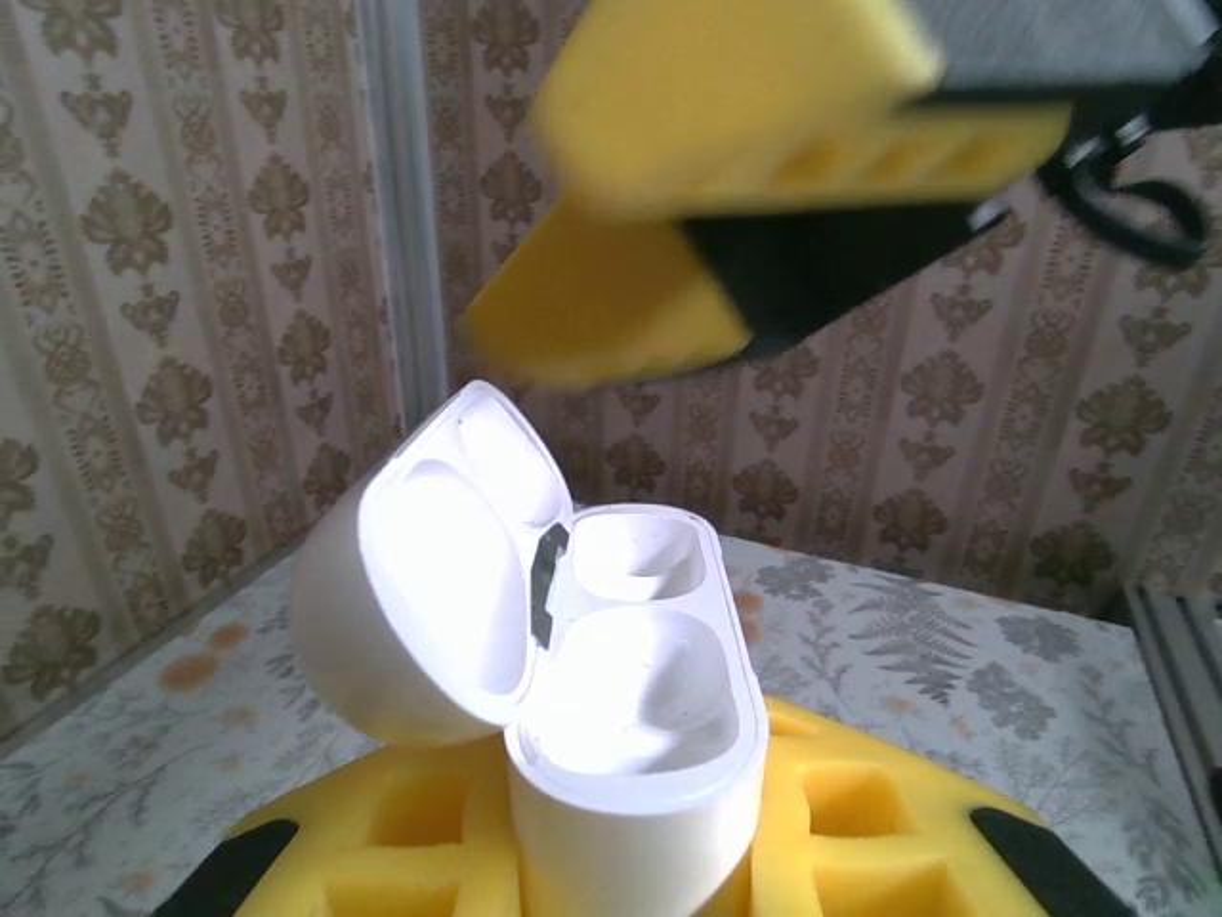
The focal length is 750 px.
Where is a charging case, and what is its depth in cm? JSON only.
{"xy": [464, 610], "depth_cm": 5.8}
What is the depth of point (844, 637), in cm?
59.3
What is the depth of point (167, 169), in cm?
53.6
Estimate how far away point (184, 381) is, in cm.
58.3
